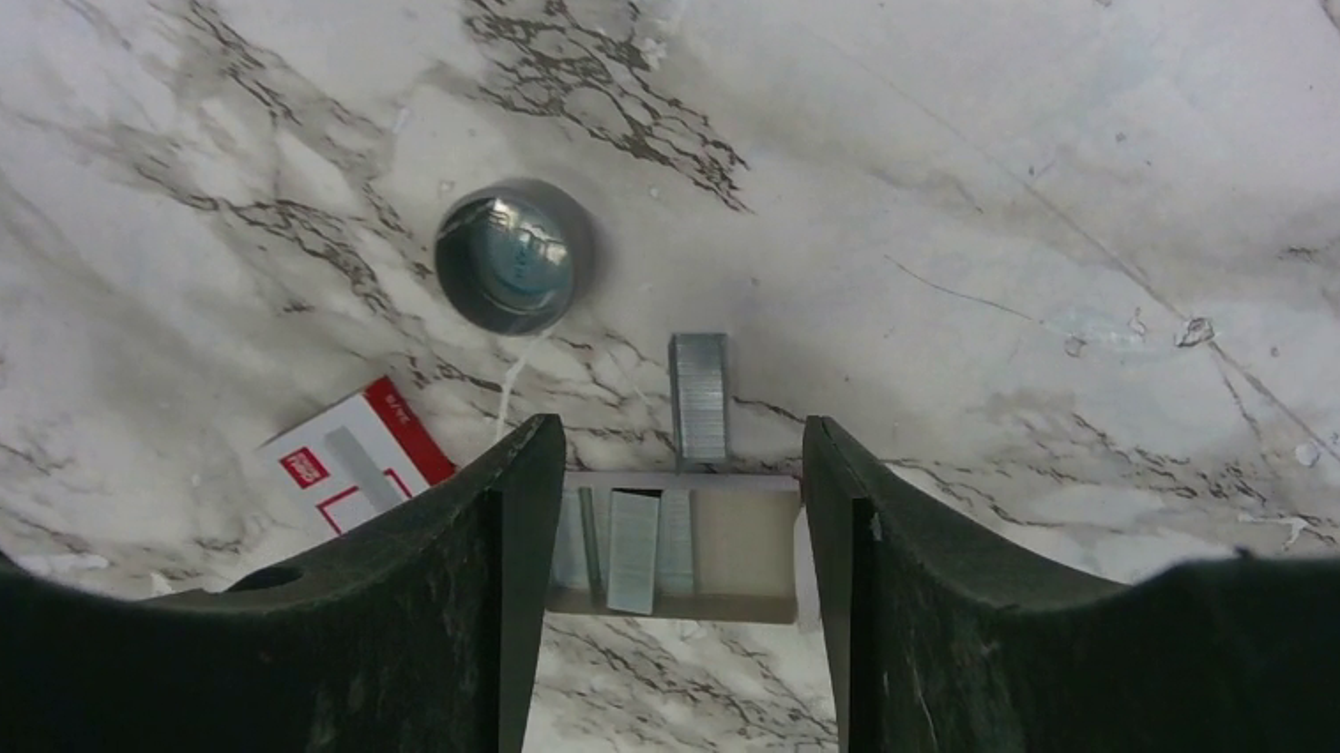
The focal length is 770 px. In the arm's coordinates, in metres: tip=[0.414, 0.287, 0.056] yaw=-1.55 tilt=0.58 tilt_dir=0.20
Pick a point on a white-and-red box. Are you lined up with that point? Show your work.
White-and-red box: pixel (363, 460)
Going straight down, the gripper lands at: (708, 368)
Gap right in the picture ≈ -0.087 m
Gap up in the picture ≈ -0.024 m
Picture right, in the arm's axes = (cos(yaw), sin(yaw)) = (cos(-1.55), sin(-1.55)) = (0.021, -1.000)
Picture up, in the arm's axes = (-sin(yaw), cos(yaw)) = (1.000, 0.021)
Move = gap right × picture right + gap up × picture up = -0.087 × (0.021, -1.000) + (-0.024) × (1.000, 0.021) = (-0.026, 0.086) m
Goal = tip + move = (0.414, 0.287) + (-0.026, 0.086) = (0.388, 0.373) m
Length of the move = √((-0.026)² + 0.086²) = 0.090 m
Lined up (within 0.02 m)? 0.090 ≥ 0.02, so no
